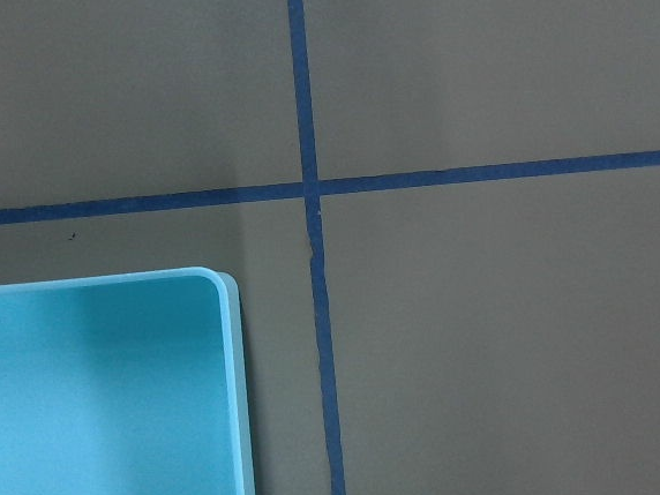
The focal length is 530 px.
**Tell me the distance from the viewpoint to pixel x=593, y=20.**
The camera is 35.9 cm from pixel x=593, y=20.

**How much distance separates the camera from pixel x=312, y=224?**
Roughly 35.8 cm.

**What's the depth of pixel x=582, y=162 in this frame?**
Estimated at 36.2 cm.

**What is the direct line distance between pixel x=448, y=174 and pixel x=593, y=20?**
It comes to 14.5 cm.

